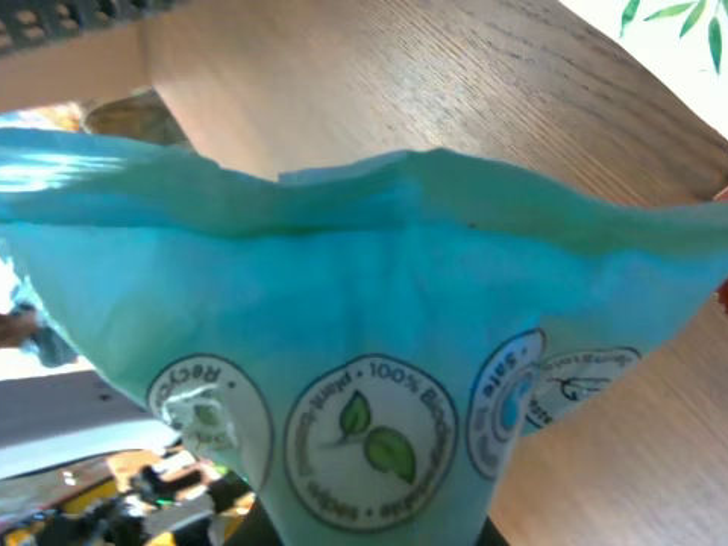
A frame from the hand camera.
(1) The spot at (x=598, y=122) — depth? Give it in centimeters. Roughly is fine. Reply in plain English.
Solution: The z-distance from the camera to the spot at (x=598, y=122) is 17 centimeters.
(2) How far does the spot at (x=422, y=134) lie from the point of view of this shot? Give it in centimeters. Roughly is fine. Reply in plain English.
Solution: The spot at (x=422, y=134) has a depth from the camera of 26 centimeters.
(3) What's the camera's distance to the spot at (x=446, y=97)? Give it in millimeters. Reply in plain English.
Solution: In this image, the depth of the spot at (x=446, y=97) is roughly 232 millimeters.
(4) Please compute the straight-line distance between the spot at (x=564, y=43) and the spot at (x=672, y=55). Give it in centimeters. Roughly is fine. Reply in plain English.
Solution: Straight-line distance, the spot at (x=564, y=43) to the spot at (x=672, y=55): 4 centimeters.
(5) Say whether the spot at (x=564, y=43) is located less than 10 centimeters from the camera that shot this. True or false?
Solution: false
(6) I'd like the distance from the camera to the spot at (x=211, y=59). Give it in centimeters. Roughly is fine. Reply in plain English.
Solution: The spot at (x=211, y=59) has a depth from the camera of 49 centimeters.
